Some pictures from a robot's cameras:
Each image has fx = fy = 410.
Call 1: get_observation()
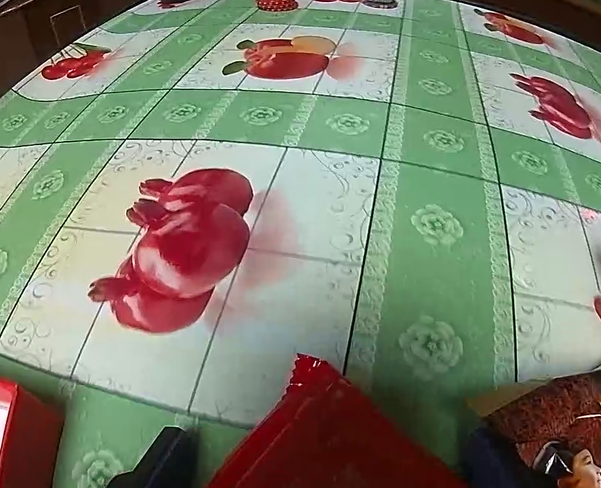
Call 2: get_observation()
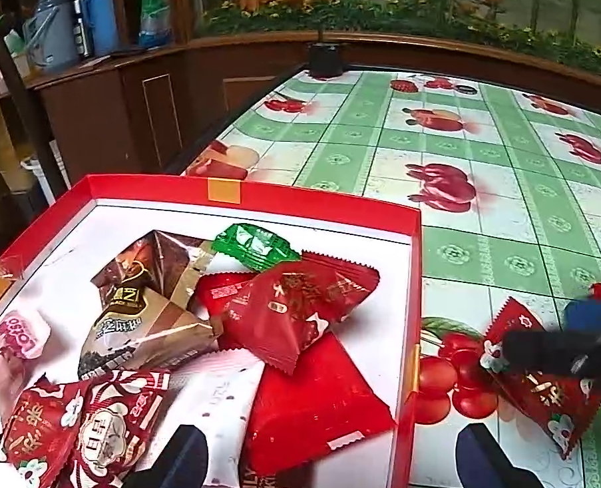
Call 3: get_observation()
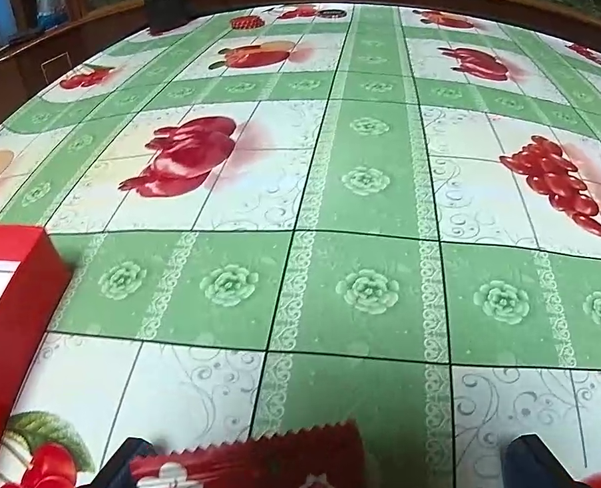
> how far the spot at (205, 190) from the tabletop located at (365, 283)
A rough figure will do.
98 millimeters.
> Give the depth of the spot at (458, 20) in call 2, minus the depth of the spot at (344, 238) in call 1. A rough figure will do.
1012 millimeters.
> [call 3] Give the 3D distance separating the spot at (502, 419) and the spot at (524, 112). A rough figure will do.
243 millimeters.
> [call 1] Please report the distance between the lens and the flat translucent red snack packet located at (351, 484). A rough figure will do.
90 millimeters.
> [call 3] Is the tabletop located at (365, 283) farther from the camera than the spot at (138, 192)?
No.
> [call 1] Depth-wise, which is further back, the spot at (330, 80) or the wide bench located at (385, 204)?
The spot at (330, 80).
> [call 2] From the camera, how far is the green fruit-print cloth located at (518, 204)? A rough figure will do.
322 millimeters.
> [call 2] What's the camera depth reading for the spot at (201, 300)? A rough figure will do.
200 millimeters.
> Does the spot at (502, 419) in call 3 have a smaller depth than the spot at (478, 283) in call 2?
Yes.
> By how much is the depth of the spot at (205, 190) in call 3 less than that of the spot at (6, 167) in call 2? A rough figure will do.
1504 millimeters.
